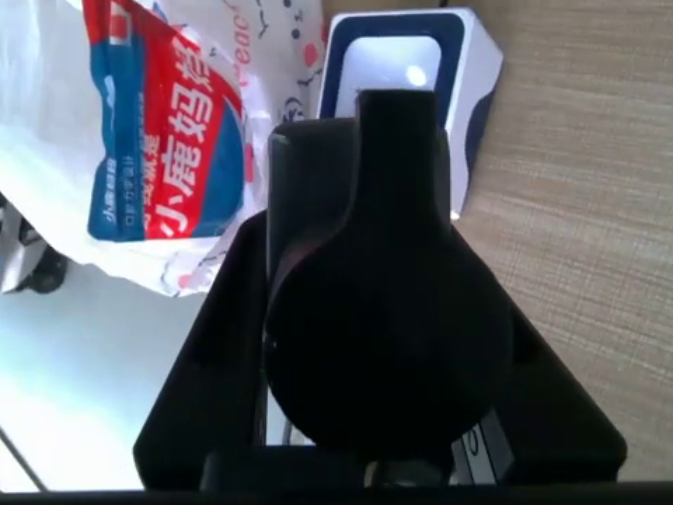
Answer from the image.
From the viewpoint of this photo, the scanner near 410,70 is 10 in away.
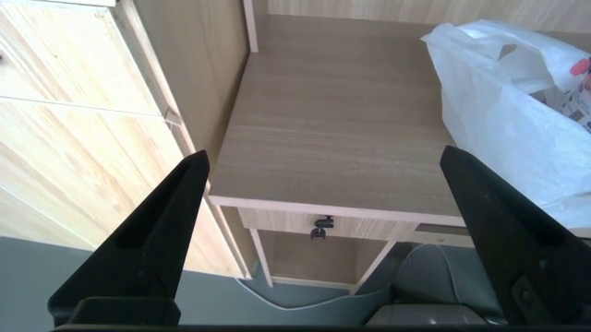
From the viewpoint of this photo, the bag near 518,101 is 12 in away.
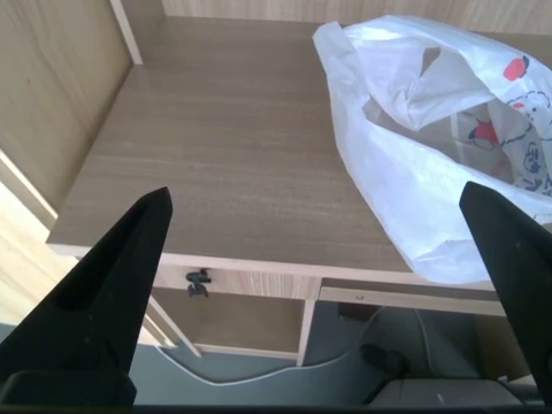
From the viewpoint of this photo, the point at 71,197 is 17 in away.
